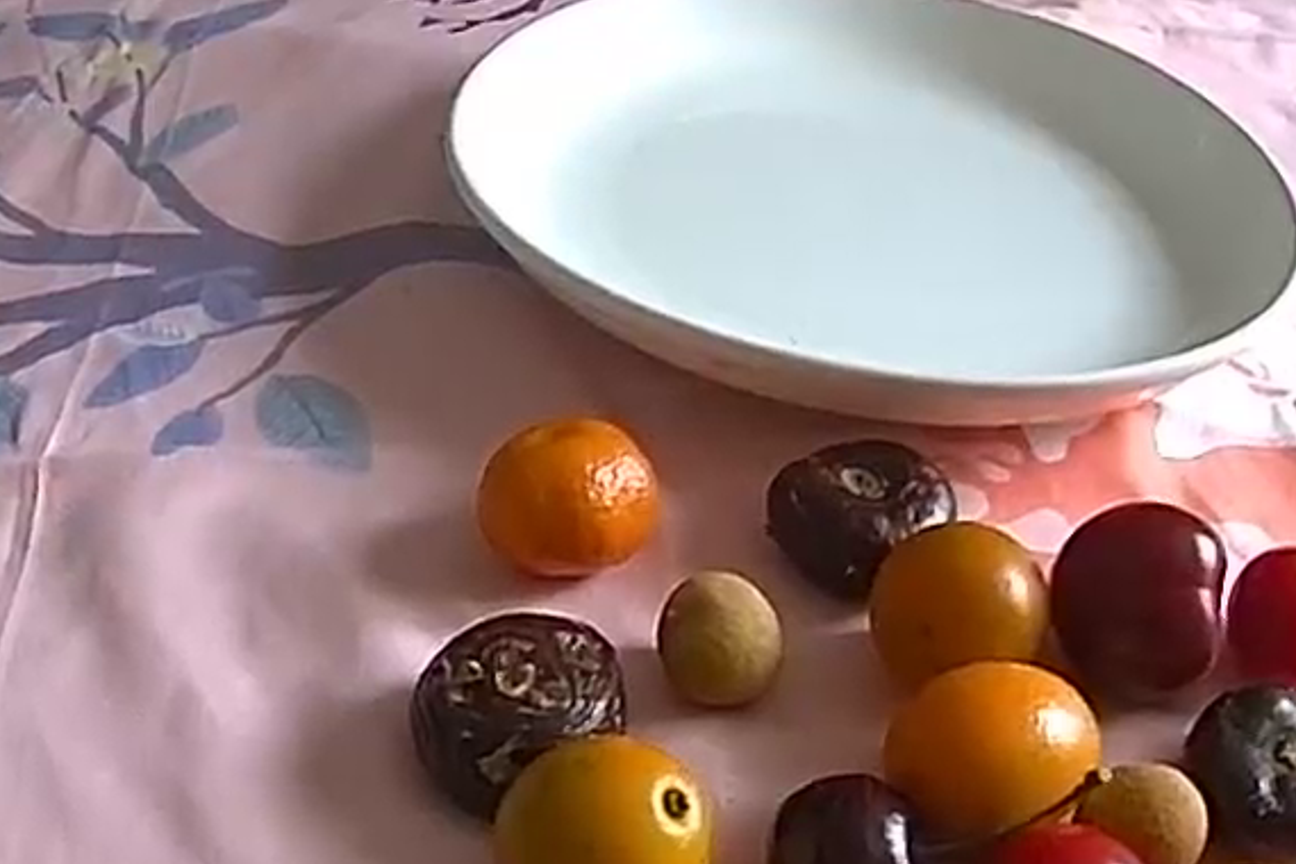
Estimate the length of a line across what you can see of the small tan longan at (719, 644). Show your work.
Physical size ≈ 2.7 cm
Edges: (719, 571), (719, 710)
Size in the image = 710 - 571 = 139 px
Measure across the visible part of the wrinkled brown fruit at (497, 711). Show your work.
Physical size ≈ 4.2 cm
Edges: (419, 765), (603, 640)
Size in the image = √((603 - 419)² + (765 - 640)²) = 222 px
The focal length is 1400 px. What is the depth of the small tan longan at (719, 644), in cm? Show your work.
Distance = focal length · physical size / size in the image = 1400 · 2.7 / 139 = 27.2 cm
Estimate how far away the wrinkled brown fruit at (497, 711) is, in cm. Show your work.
Distance = focal length · physical size / size in the image = 1400 · 4.2 / 222 = 26.5 cm
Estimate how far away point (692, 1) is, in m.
0.460
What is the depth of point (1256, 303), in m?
0.338
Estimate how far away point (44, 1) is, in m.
0.566
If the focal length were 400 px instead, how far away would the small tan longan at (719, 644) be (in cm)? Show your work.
Distance = focal length · physical size / size in the image = 400 · 2.7 / 139 = 7.8 cm
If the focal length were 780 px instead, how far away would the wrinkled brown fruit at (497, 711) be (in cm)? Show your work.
Distance = focal length · physical size / size in the image = 780 · 4.2 / 222 = 14.8 cm
